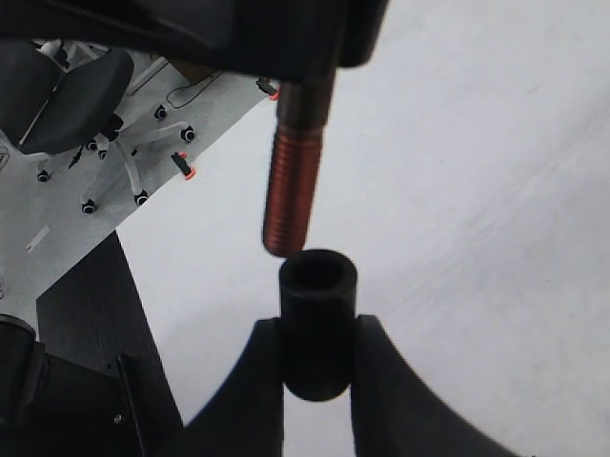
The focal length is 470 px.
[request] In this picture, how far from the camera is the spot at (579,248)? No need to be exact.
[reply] Around 0.35m.
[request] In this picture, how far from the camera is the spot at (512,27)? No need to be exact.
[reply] Around 0.51m.
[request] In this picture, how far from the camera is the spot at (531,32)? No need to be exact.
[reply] Around 0.49m.
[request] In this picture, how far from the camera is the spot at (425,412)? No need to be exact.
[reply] Around 0.08m.
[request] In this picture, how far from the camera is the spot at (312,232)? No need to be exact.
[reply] Around 0.49m.
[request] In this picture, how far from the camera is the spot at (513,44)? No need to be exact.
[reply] Around 0.50m.
